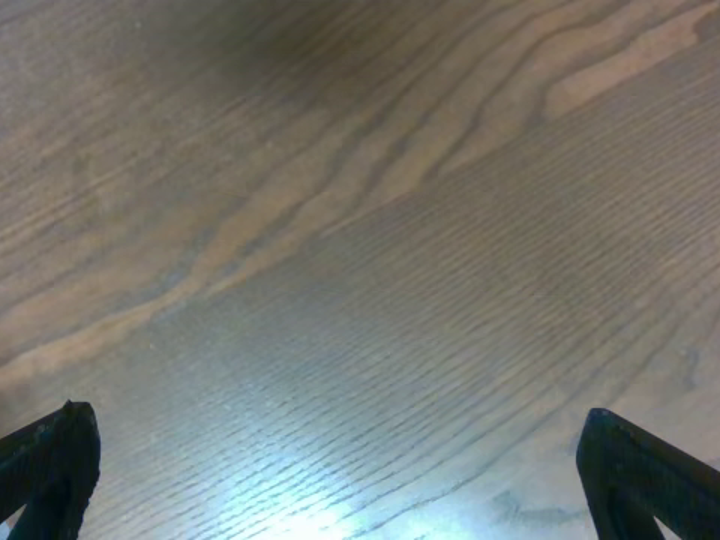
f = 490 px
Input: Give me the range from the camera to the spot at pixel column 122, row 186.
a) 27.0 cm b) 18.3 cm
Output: a) 27.0 cm
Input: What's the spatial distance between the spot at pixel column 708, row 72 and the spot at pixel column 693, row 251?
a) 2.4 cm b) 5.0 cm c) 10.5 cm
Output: c) 10.5 cm
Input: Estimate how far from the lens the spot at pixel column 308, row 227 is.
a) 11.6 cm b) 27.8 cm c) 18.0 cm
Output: b) 27.8 cm
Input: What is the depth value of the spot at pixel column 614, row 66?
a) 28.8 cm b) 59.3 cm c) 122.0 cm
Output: a) 28.8 cm
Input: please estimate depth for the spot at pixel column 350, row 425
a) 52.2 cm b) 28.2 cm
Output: b) 28.2 cm
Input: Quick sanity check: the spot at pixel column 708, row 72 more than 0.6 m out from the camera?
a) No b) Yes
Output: a) No
